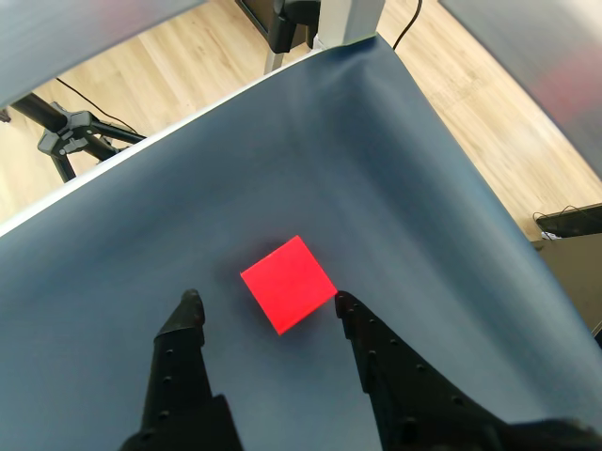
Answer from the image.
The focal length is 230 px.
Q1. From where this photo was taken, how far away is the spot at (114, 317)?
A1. 15.6 cm

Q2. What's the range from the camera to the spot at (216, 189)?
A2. 18.0 cm

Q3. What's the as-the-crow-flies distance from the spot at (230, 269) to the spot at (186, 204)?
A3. 6.0 cm

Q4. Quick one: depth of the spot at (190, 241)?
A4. 17.0 cm

